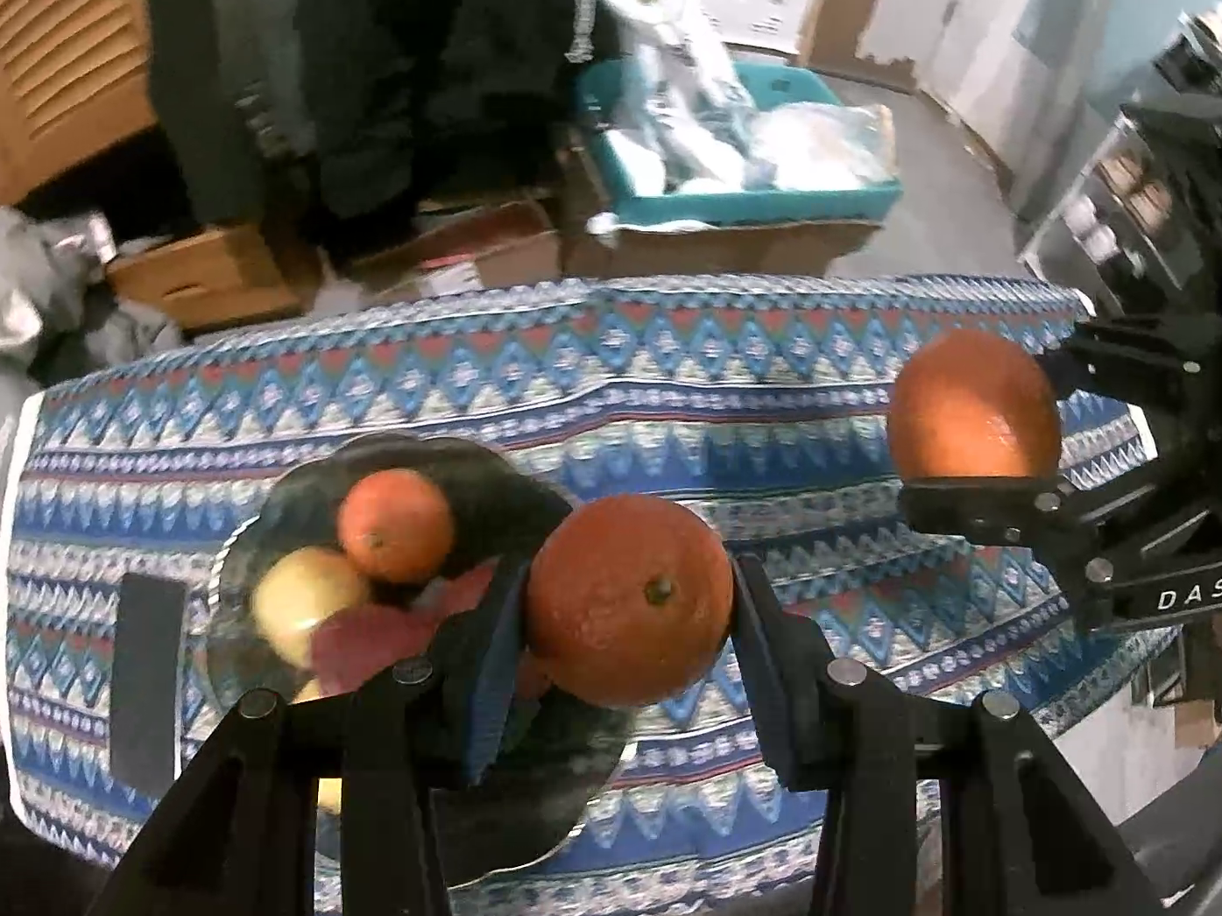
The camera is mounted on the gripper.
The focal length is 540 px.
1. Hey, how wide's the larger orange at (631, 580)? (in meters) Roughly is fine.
0.04 meters
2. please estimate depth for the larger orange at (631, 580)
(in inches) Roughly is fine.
4 inches
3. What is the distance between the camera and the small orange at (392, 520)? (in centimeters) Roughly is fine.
25 centimeters
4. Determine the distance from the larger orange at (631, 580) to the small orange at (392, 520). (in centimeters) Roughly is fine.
20 centimeters
